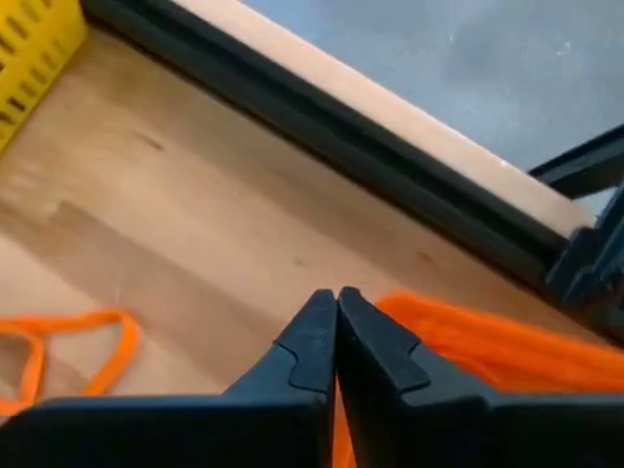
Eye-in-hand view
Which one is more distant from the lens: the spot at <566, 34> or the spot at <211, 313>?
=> the spot at <566, 34>
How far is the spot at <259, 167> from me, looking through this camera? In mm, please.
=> about 177 mm
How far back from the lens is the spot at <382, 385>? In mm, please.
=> about 65 mm
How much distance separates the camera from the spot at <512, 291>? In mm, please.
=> about 174 mm
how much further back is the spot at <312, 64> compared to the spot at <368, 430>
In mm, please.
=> about 96 mm
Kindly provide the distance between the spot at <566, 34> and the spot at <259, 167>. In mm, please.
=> about 1298 mm
